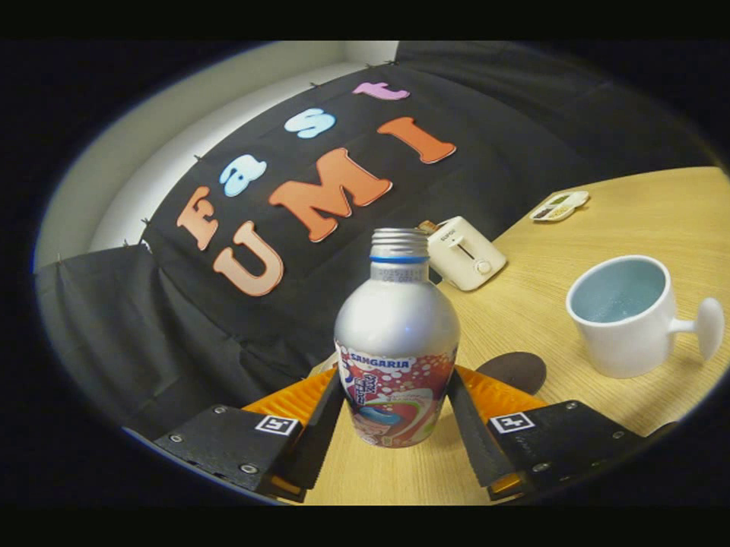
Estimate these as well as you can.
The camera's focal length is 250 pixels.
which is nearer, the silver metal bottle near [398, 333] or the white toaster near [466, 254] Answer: the silver metal bottle
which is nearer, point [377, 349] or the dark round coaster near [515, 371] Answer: point [377, 349]
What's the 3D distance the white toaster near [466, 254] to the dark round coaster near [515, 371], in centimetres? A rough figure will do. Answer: 27 centimetres
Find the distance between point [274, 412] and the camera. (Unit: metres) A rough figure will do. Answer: 0.08 metres
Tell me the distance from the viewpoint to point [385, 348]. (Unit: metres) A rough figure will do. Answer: 0.10 metres
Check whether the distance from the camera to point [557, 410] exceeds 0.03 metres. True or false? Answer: true
